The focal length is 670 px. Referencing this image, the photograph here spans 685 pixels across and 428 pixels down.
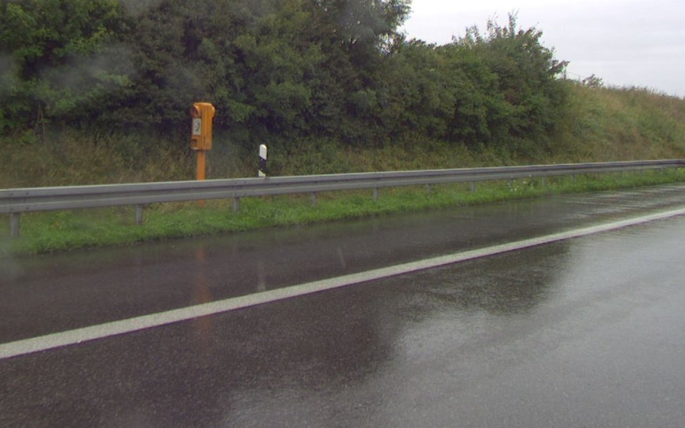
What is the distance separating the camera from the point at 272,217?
38.0 feet

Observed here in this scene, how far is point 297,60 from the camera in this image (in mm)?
17329

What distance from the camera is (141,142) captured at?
14588 mm

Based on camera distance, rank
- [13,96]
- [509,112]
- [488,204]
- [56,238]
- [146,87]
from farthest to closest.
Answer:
[509,112] > [488,204] > [146,87] > [13,96] > [56,238]

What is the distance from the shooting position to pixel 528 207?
18.8m

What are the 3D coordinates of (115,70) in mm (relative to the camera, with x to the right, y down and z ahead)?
(-4810, -2918, 13578)

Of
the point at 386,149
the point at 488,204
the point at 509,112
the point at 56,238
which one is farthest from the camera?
the point at 509,112

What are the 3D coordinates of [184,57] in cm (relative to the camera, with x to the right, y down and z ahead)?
(-368, -350, 1523)

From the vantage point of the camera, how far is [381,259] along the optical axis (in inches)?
832

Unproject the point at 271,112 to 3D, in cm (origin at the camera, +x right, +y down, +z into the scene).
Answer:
(-188, -259, 1789)

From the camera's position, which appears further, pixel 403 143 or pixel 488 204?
pixel 403 143

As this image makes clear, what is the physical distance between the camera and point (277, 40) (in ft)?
51.1

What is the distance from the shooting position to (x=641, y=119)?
4015 centimetres

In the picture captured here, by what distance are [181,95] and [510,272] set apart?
16.8m

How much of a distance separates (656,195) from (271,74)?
56.4 ft

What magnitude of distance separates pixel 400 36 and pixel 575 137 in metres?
11.6

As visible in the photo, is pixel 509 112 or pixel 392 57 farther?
pixel 509 112

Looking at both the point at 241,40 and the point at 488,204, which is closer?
the point at 241,40

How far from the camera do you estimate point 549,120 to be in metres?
29.2

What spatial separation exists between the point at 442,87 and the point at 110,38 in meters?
11.9

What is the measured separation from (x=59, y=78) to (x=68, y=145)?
4.77 feet

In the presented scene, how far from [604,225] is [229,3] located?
9.06 metres

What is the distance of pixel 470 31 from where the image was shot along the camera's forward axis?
28826 mm
